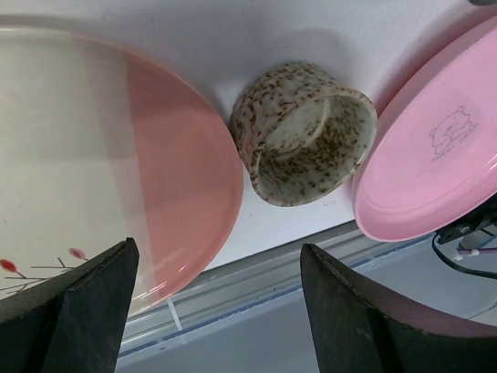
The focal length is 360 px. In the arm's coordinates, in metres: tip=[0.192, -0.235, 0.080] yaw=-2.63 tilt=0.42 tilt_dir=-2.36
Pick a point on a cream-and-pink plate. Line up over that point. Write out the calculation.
Cream-and-pink plate: at (78, 147)
Spot straight below the gripper: (174, 160)
Gap right in the image: about -0.044 m
Gap up in the image: about 0.019 m
Image right, in the arm's axes = (cos(yaw), sin(yaw)) = (cos(-2.63), sin(-2.63)) = (-0.872, -0.490)
Image up, in the arm's axes = (-sin(yaw), cos(yaw)) = (0.490, -0.872)
Move = gap right * image right + gap up * image up = -0.044 * (-0.872, -0.490) + 0.019 * (0.490, -0.872) = (0.048, 0.005) m
Target = tip + move = (0.192, -0.235) + (0.048, 0.005) = (0.240, -0.230) m
Length of the move = sqrt(0.048^2 + 0.005^2) = 0.048 m
Already lined up (within 0.02 m)? 0.048 >= 0.02, so no
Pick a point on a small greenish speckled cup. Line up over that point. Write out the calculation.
Small greenish speckled cup: at (303, 129)
Spot straight below the gripper: (174, 160)
Gap right in the image: about 0.080 m
Gap up in the image: about 0.001 m
Image right, in the arm's axes = (cos(yaw), sin(yaw)) = (cos(-2.63), sin(-2.63)) = (-0.872, -0.490)
Image up, in the arm's axes = (-sin(yaw), cos(yaw)) = (0.490, -0.872)
Move = gap right * image right + gap up * image up = 0.080 * (-0.872, -0.490) + 0.001 * (0.490, -0.872) = (-0.069, -0.040) m
Target = tip + move = (0.192, -0.235) + (-0.069, -0.040) = (0.123, -0.275) m
Length of the move = sqrt((-0.069)^2 + (-0.040)^2) = 0.080 m
Already lined up (within 0.02 m)? 0.080 >= 0.02, so no
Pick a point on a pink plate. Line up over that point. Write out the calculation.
Pink plate: at (450, 149)
Spot straight below the gripper: (174, 160)
Gap right in the image: about 0.230 m
Gap up in the image: about -0.052 m, after correcting for the viewing angle (in raw pixels, the point is above the landing spot)
Image right, in the arm's axes = (cos(yaw), sin(yaw)) = (cos(-2.63), sin(-2.63)) = (-0.872, -0.490)
Image up, in the arm's axes = (-sin(yaw), cos(yaw)) = (0.490, -0.872)
Move = gap right * image right + gap up * image up = 0.230 * (-0.872, -0.490) + (-0.052) * (0.490, -0.872) = (-0.226, -0.067) m
Target = tip + move = (0.192, -0.235) + (-0.226, -0.067) = (-0.034, -0.302) m
Length of the move = sqrt((-0.226)^2 + (-0.067)^2) = 0.236 m
Already lined up (within 0.02 m)? 0.236 >= 0.02, so no
